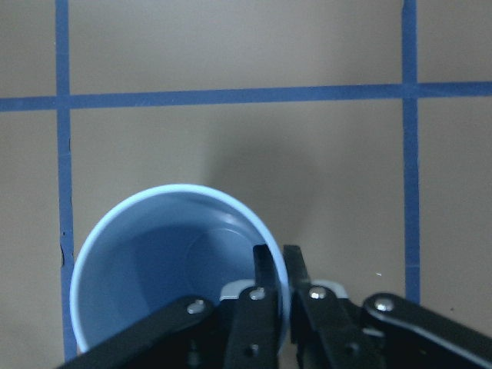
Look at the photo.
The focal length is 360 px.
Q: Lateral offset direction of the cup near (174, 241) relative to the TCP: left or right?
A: left
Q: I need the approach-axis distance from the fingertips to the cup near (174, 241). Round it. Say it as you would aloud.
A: five centimetres
